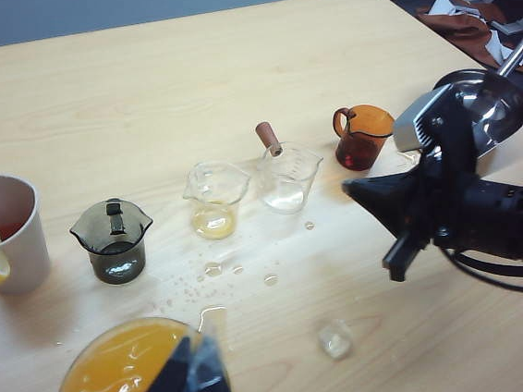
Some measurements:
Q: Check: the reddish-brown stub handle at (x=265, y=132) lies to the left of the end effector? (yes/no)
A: no
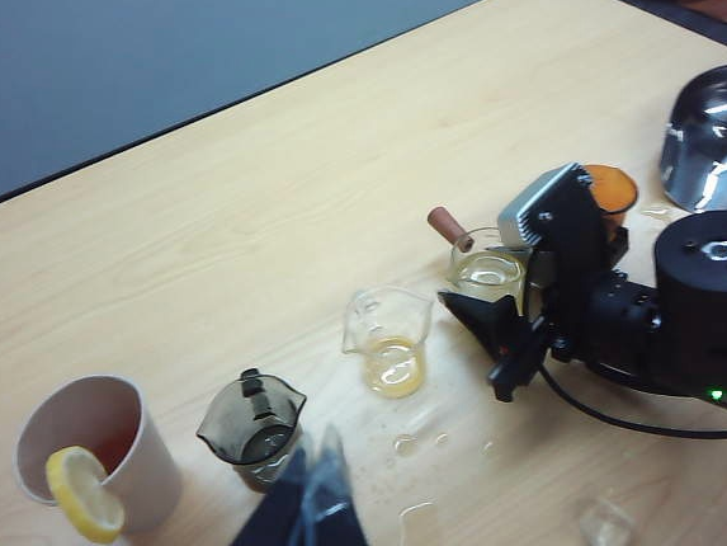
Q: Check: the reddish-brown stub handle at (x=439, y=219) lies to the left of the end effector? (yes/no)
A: no
